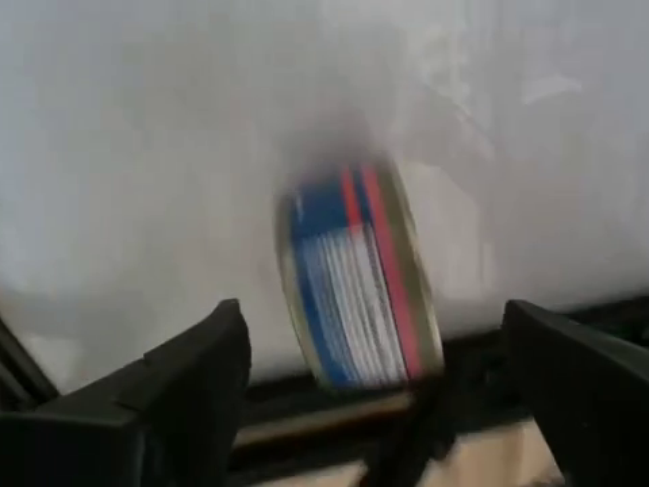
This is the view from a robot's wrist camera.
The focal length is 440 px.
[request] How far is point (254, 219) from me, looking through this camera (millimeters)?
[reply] Maybe 207 mm.
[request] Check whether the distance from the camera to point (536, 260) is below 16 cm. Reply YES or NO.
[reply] NO.
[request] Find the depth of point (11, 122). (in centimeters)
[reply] It's 18.3 cm away.
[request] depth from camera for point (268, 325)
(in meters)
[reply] That's 0.235 m.
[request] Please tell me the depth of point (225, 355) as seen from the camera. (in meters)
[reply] Somewhere near 0.085 m.
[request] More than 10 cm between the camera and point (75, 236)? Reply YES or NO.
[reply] YES.
